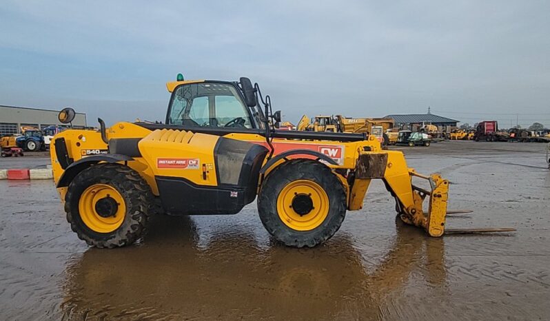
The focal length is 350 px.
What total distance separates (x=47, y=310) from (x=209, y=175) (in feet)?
6.29

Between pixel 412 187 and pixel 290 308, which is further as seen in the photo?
pixel 412 187

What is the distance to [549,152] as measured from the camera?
22125 millimetres

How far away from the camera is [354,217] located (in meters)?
5.70

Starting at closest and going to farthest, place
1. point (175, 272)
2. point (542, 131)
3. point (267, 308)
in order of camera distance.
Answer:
point (267, 308)
point (175, 272)
point (542, 131)

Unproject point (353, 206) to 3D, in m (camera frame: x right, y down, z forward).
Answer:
(1.04, 0.61, 4.58)

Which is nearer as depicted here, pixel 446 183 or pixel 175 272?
pixel 175 272

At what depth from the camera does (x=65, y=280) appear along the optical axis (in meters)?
3.34

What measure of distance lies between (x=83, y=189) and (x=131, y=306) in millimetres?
1842

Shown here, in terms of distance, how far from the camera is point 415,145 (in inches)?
1438

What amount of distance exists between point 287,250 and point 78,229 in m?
2.48

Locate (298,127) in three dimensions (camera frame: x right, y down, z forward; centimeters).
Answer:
(86, -119, 1254)

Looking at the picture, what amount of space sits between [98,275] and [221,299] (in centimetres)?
138

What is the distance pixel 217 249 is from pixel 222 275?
30.6 inches

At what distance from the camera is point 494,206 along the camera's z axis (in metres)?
6.50

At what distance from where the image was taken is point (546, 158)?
707 inches

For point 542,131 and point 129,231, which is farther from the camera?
point 542,131

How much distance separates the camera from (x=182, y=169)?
3990 mm

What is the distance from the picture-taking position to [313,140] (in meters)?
4.61

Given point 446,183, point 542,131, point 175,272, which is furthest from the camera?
point 542,131

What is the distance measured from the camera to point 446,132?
203 feet

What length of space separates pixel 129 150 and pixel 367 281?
123 inches

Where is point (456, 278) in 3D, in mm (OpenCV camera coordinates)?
(1758, 1144, 3354)
